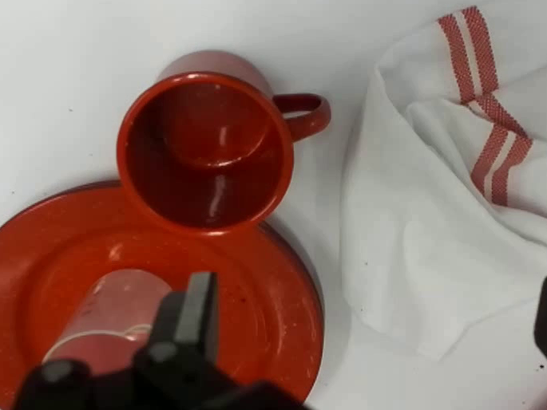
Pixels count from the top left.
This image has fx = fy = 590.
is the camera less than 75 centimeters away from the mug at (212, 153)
yes
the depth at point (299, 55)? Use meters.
I'd say 0.364 meters.
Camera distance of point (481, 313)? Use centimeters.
About 41.5 centimeters.
